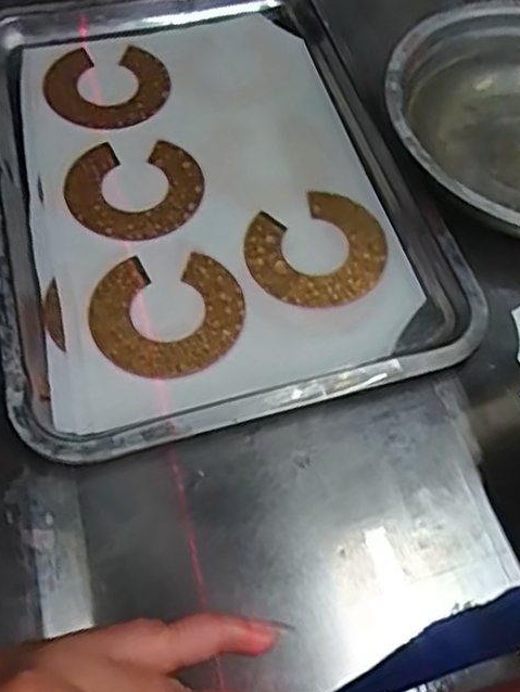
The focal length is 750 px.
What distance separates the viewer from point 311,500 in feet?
1.24

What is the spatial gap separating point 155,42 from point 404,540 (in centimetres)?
38.5

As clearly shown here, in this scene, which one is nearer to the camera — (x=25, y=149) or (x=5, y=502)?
(x=5, y=502)

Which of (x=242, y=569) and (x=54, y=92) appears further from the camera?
(x=54, y=92)

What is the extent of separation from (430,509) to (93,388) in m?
0.18

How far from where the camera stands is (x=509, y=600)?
1.158 ft

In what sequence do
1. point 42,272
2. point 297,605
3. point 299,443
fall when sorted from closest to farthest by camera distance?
point 297,605
point 299,443
point 42,272

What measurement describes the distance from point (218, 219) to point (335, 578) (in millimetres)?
218

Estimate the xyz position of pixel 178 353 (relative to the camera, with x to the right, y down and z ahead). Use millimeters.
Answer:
(-44, 3, 411)

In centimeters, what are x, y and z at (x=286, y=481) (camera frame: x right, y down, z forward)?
(1.3, 6.7, 38.1)

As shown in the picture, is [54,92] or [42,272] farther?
[54,92]

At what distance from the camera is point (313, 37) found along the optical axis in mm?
539

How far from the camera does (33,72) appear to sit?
1.708ft

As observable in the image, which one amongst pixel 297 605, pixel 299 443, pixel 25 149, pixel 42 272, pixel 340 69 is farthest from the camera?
pixel 340 69

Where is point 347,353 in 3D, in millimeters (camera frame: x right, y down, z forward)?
(47, 3, 401)

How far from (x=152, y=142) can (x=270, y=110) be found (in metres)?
0.09

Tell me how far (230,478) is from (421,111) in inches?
10.89

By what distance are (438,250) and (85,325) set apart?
0.21 metres

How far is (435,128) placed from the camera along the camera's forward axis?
484 millimetres

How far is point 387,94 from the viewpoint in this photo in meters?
0.44

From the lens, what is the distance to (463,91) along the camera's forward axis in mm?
493

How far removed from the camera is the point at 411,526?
0.37 meters

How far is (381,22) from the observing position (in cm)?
59.9
